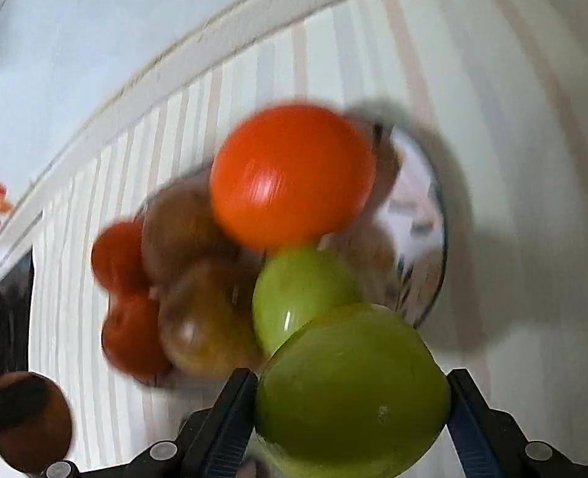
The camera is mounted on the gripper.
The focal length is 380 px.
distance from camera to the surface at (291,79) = 0.288 metres
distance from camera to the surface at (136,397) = 0.297 metres
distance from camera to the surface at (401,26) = 0.245 metres
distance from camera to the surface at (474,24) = 0.212 metres
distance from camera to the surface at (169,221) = 0.214 metres
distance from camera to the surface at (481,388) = 0.156 metres
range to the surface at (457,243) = 0.183 metres
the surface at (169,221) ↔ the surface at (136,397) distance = 0.182 metres
